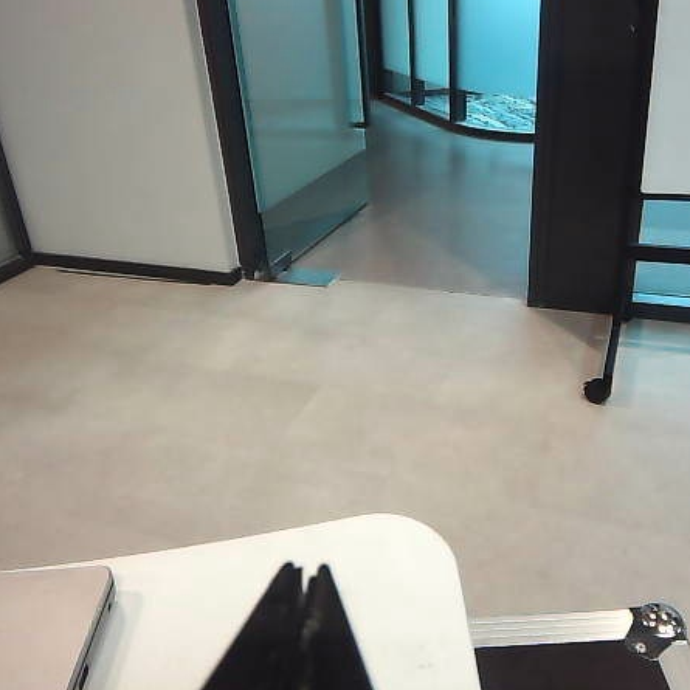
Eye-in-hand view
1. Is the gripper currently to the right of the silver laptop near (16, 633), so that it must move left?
yes
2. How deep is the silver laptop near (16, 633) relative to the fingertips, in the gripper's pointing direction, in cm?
16.3cm
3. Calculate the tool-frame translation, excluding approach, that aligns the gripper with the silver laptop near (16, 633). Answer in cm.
left: 18.1cm, down: 25.0cm
